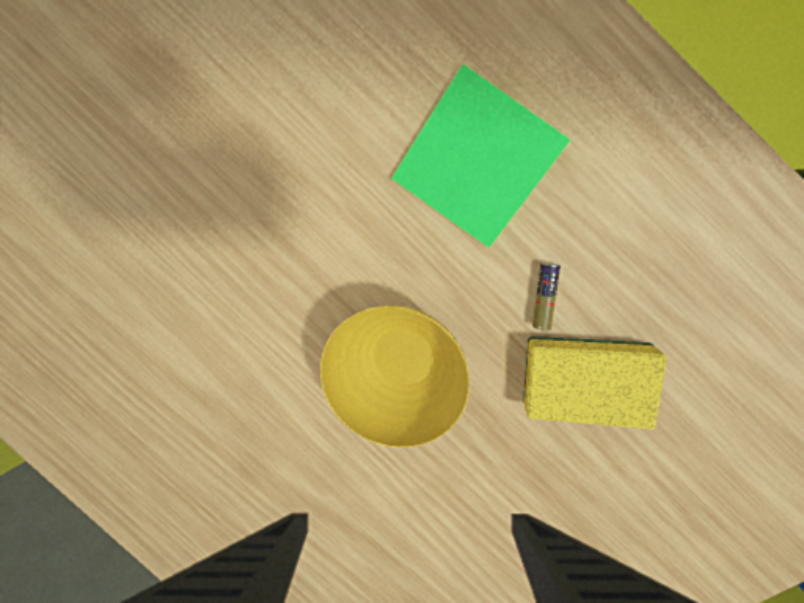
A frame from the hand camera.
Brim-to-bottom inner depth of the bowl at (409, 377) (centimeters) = 5
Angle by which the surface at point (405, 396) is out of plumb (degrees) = 50
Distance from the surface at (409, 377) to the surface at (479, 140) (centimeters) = 20
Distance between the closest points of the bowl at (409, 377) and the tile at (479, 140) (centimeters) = 7
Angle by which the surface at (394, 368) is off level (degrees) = 0
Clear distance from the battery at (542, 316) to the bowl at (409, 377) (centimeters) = 6
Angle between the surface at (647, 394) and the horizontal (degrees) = 0
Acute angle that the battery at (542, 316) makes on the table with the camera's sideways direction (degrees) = 87
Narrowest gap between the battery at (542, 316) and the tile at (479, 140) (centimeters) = 4
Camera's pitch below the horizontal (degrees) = 72
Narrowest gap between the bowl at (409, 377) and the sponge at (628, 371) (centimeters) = 5
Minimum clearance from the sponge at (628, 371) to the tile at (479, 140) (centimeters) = 8
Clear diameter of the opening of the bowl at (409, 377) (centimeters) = 11
